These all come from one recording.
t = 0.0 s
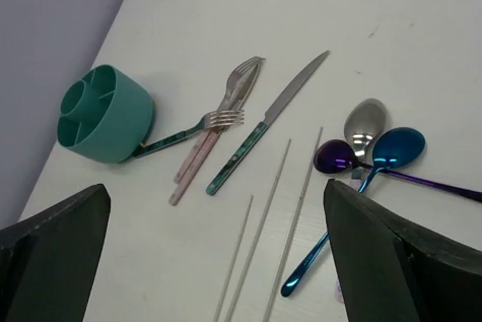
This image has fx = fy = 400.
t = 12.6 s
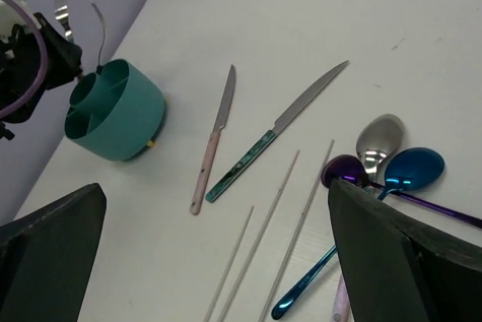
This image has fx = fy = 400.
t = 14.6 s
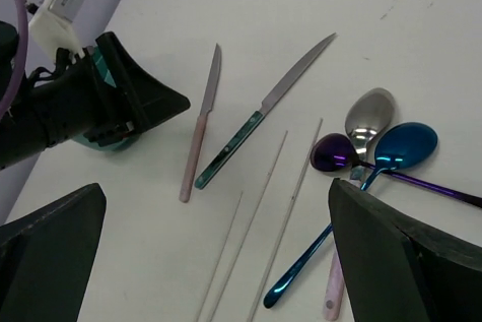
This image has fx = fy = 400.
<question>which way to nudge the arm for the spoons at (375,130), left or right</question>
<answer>right</answer>
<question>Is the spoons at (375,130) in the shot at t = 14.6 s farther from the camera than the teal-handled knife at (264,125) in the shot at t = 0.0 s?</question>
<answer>no</answer>
